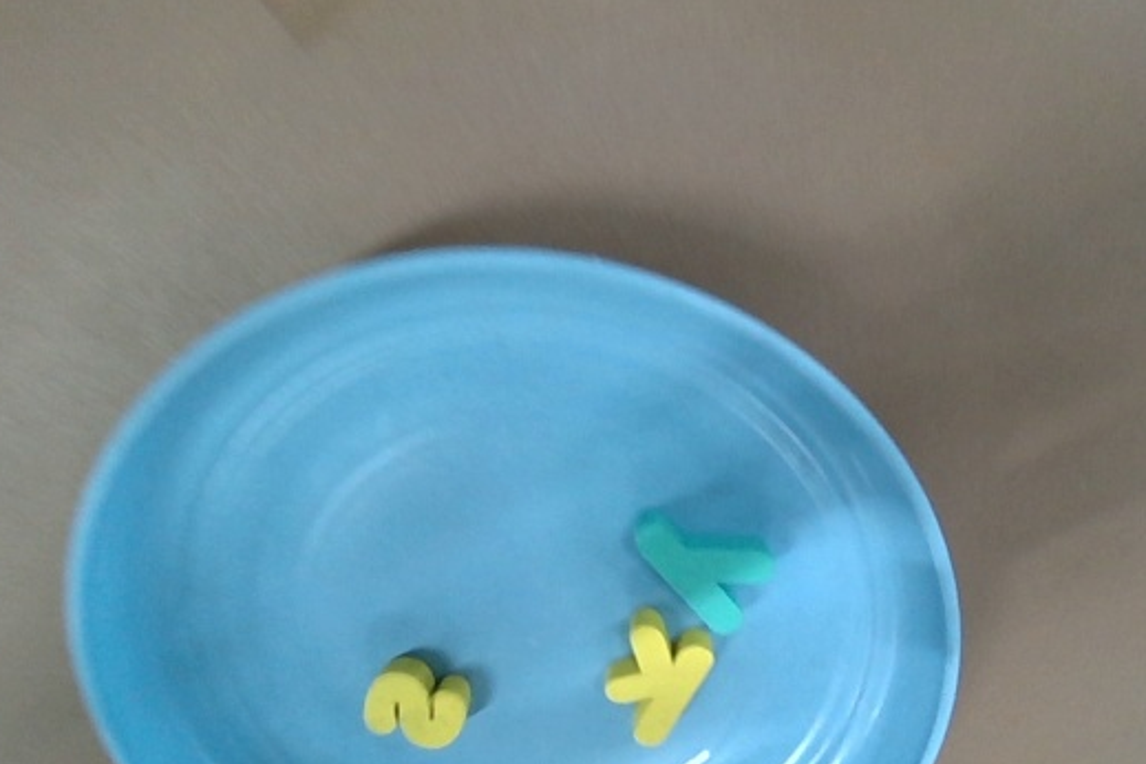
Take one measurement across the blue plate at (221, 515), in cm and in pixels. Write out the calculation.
True span ≈ 19.2 cm
Opposite edges: (67, 616), (959, 616)
Span in the image = 959 − 67 = 892 px
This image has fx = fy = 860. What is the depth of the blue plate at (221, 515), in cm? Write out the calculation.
Distance = focal length × true span ÷ span in the image = 860 × 19.2 ÷ 892 = 18.5 cm
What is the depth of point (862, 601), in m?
0.201
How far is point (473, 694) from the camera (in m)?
0.217
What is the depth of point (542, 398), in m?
0.183
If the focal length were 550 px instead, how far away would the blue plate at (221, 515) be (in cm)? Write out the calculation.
Distance = focal length × true span ÷ span in the image = 550 × 19.2 ÷ 892 = 11.8 cm
